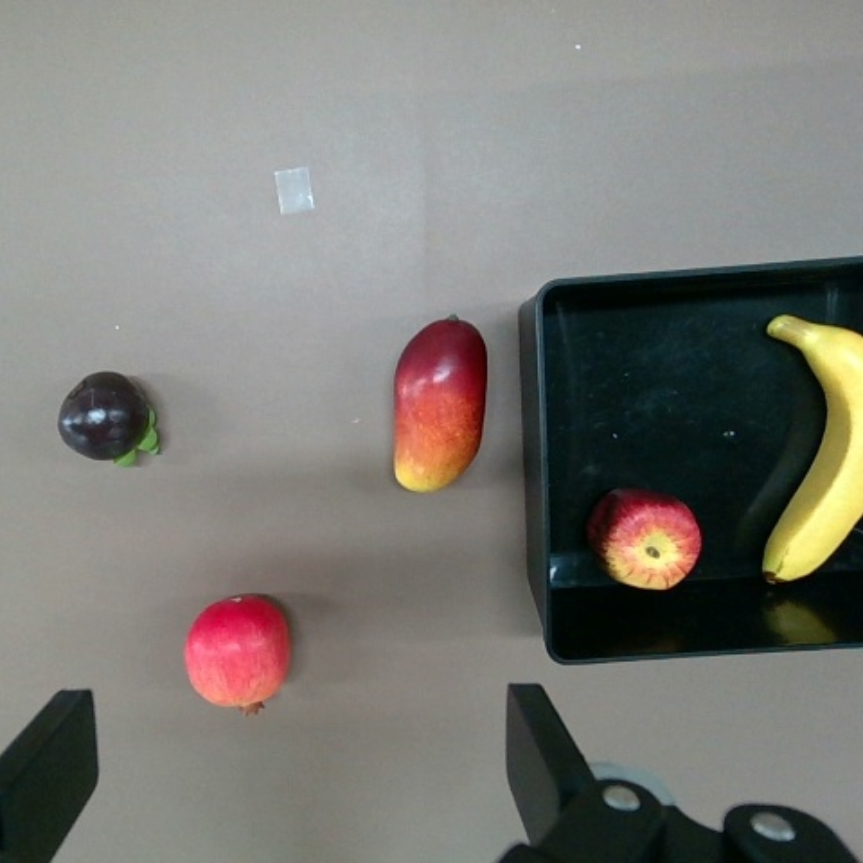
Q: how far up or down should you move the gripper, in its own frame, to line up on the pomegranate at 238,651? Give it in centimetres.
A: It's 11.3 cm down in the gripper's frame.
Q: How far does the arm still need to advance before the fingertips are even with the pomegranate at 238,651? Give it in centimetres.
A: Approximately 31.1 cm.
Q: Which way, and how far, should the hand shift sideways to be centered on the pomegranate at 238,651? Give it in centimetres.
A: 6.7 cm left, approximately.
